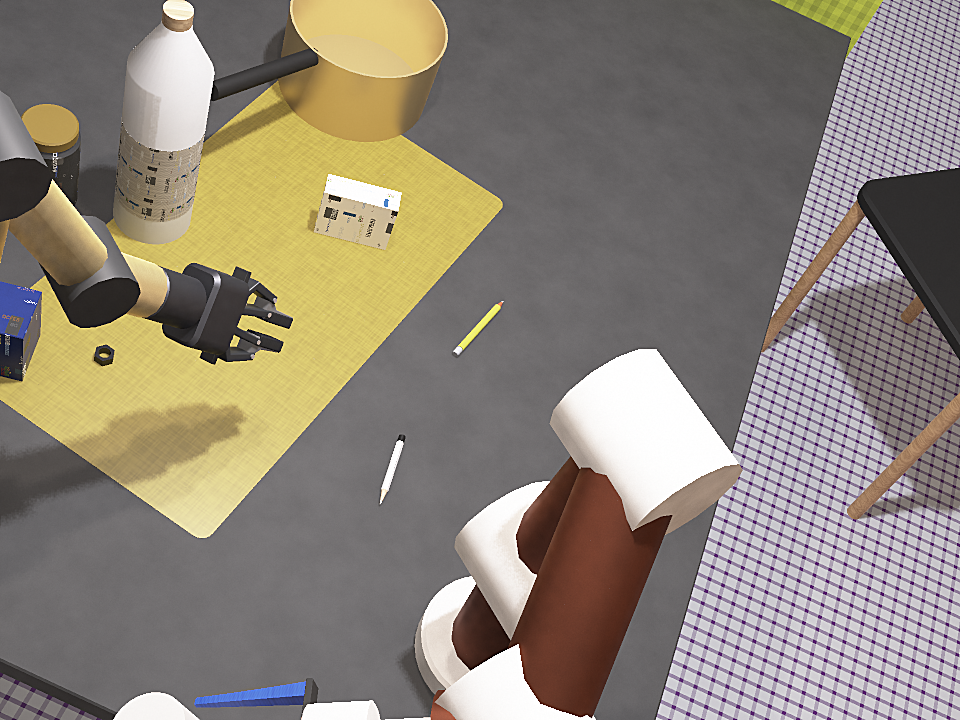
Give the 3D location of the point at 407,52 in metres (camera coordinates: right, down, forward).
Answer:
(-0.097, -0.410, 1.863)

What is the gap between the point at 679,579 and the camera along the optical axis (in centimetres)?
152.3

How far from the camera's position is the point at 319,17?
183.0 cm

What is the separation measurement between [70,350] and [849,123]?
2.23 meters

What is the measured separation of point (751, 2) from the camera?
2.17 metres

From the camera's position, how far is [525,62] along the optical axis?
1.95 meters

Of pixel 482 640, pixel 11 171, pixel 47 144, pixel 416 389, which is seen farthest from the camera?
pixel 416 389

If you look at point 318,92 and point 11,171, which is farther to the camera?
point 318,92

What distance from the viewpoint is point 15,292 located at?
141.3 cm

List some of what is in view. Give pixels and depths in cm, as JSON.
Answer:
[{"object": "nut", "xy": [104, 350], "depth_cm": 148.7}, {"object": "pencil", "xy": [392, 466], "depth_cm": 149.8}]

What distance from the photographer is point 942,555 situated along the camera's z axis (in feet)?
8.42

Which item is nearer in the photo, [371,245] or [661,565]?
[661,565]

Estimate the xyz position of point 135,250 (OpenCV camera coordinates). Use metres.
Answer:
(-0.389, -0.124, 1.580)

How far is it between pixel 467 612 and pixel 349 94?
69.6cm

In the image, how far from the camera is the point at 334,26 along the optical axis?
1.86 m

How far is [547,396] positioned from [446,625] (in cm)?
34.6

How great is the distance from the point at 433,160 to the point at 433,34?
165 millimetres

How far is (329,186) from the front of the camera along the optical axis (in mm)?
1615
